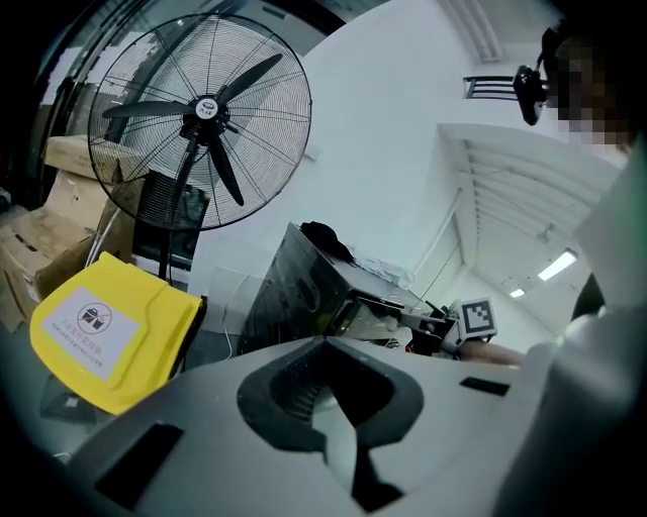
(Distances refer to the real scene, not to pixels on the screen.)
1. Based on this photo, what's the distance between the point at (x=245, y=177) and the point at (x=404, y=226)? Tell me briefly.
147.3cm or so.
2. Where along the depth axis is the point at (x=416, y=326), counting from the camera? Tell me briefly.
That's 26.5cm.
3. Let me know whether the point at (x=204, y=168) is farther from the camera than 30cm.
Yes
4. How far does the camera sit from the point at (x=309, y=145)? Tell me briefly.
It's roughly 77.1cm from the lens.
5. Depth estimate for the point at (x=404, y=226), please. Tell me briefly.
About 144.5cm from the camera.
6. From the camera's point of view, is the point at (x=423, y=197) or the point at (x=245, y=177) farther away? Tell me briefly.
The point at (x=423, y=197), it's more distant.
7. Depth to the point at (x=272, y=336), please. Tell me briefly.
About 47.7cm.
